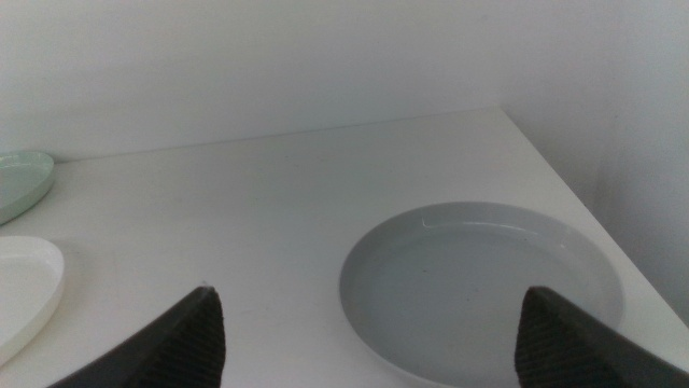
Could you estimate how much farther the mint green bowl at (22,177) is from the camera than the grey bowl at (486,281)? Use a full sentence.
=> The range offset of the mint green bowl at (22,177) beyond the grey bowl at (486,281) is 0.248m.
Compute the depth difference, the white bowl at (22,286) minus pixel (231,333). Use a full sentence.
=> Depth-wise, the white bowl at (22,286) exceeds pixel (231,333) by 0.067m.
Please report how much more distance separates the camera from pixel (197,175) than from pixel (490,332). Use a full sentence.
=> Relative to pixel (490,332), pixel (197,175) is further back by 0.248m.
